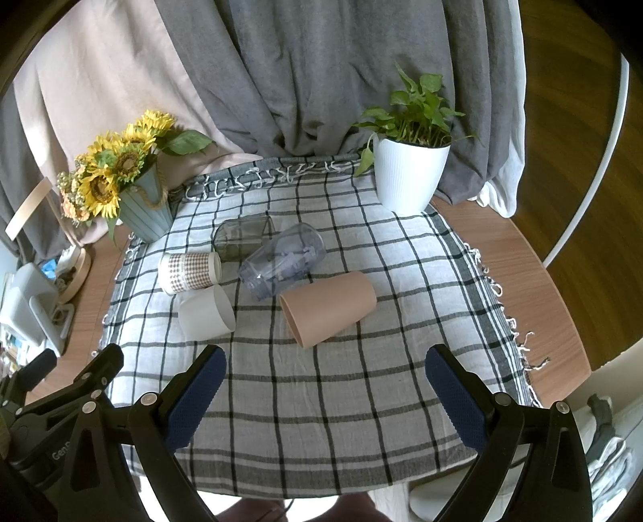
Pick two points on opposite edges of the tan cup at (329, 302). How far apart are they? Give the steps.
Real span ≈ 6.5 cm
Endpoints: (321, 280), (340, 331)
Span in the image = √((340 - 321)² + (331 - 280)²) = 54 px
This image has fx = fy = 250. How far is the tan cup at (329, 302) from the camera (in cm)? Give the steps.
Depth = focal length × real span / span in the image = 250 × 6.5 / 54 = 30.1 cm
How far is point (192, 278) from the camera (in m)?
0.35
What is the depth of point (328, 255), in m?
0.41
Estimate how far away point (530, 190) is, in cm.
37.4
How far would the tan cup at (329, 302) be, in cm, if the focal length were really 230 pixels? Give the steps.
Depth = focal length × real span / span in the image = 230 × 6.5 / 54 = 27.7 cm
